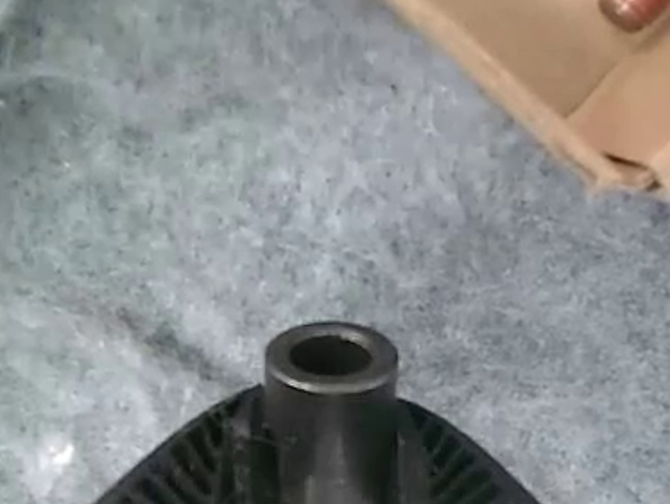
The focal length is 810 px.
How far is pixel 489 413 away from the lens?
14.9 centimetres

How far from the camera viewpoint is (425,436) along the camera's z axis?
4.64 inches

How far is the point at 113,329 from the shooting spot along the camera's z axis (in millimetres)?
148

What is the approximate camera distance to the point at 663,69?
12.2 cm

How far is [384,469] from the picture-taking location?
117mm

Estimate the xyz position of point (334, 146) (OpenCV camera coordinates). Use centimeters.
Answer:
(0.0, -1.9, 14.5)

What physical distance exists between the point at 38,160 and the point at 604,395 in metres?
0.111

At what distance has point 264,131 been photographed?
145 mm

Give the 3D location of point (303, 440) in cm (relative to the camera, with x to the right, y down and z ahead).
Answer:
(-0.4, 2.6, 11.1)

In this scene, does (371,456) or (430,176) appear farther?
(430,176)

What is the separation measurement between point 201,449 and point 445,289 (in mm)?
56

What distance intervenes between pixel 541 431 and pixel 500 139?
0.055 metres

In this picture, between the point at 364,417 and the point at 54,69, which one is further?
the point at 54,69

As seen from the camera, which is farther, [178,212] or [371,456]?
[178,212]

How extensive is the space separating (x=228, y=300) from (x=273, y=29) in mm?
48

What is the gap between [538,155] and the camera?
14.4cm

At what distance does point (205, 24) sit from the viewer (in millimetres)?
143

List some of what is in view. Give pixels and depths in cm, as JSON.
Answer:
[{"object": "cardboard box", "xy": [649, 128], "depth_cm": 11.1}]
